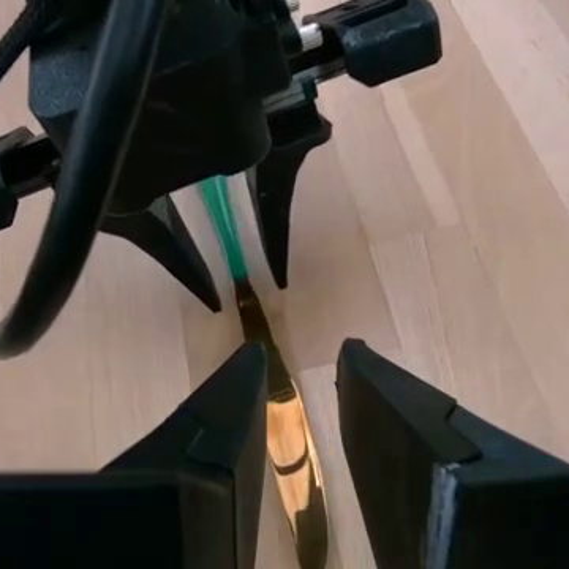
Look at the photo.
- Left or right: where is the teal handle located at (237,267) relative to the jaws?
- left
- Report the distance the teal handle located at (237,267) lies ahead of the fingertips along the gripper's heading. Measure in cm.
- 14.1 centimetres
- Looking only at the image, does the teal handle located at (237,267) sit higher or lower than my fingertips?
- higher
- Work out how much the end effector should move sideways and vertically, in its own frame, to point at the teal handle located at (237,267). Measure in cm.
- left 1.8 centimetres, then down 2.4 centimetres
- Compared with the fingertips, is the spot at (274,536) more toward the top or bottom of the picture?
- bottom
